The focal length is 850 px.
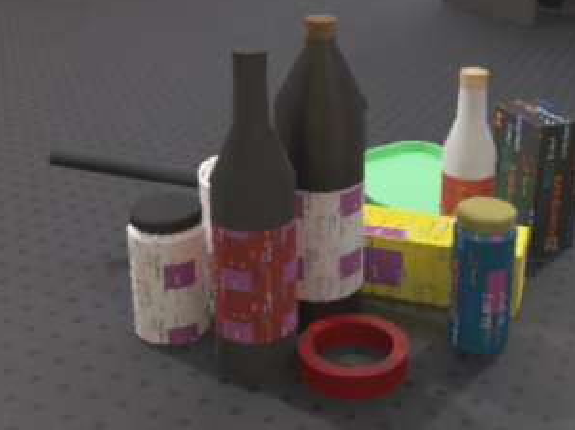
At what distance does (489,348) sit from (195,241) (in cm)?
29.8

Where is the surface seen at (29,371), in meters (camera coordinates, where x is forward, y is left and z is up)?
(0.830, 0.234, -0.142)

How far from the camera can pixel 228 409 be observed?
76.8cm

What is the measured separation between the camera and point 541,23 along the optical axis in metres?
2.223

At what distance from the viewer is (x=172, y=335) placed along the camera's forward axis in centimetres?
84.9

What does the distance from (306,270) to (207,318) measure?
0.368ft

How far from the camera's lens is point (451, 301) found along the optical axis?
2.691ft

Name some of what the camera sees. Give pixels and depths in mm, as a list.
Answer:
- bottle [253,234]: 741 mm
- jar [482,276]: 785 mm

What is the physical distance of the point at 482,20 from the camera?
2.265 metres

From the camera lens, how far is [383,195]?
1.174 metres

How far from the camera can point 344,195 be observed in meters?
0.810

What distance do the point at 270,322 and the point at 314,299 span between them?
0.269 ft

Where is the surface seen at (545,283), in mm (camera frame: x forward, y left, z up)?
(949, -290, -79)

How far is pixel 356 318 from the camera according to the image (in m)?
0.850
